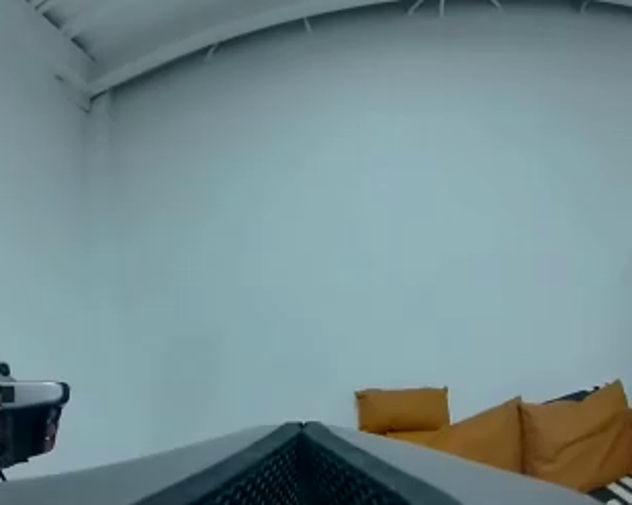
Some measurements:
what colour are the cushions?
They're a mustard orange-brown.

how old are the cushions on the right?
Can't tell their age from the photo.

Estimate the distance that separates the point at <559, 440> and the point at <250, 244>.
137 cm

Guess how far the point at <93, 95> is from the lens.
147 cm

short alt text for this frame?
Cushions against a tall, plain wall

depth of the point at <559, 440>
76 cm

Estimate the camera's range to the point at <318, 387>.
114 cm

